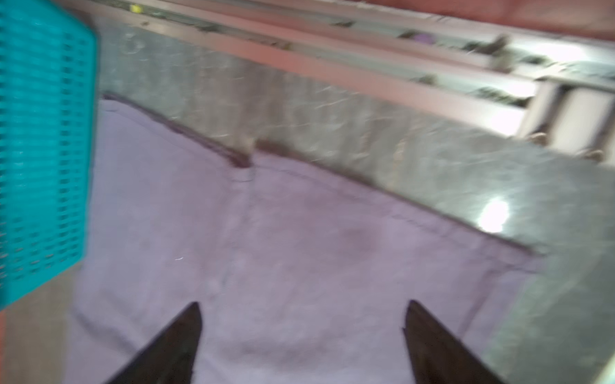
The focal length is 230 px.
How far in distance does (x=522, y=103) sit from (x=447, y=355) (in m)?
0.18

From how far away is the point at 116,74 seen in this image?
0.26 m

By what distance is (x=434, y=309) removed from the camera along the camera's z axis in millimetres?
179

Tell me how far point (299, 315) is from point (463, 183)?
16.8cm

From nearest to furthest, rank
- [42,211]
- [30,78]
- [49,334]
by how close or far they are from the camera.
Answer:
1. [30,78]
2. [42,211]
3. [49,334]

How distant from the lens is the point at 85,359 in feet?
1.10

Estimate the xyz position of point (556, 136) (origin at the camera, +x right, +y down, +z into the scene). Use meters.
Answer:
(0.167, -0.035, 0.160)

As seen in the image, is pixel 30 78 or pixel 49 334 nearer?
pixel 30 78

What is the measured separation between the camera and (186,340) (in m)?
0.08

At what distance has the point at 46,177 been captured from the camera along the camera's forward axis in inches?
9.64

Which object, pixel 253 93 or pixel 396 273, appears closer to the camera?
pixel 396 273

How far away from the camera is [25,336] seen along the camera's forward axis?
38.9 cm

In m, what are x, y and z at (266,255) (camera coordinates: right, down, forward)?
(-0.039, 0.055, 0.219)

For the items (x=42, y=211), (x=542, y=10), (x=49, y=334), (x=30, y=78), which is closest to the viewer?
(x=542, y=10)

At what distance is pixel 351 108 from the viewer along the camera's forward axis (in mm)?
182

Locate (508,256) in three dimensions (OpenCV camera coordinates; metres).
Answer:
(0.134, 0.040, 0.161)

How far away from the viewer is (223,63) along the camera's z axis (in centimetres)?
21.3

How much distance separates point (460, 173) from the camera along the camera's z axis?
0.17m

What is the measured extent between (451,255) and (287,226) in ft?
0.42

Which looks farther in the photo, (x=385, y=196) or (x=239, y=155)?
(x=239, y=155)

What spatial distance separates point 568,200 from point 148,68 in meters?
0.37

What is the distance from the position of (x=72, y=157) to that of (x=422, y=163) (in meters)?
0.37

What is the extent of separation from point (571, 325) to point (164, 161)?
35.5 cm
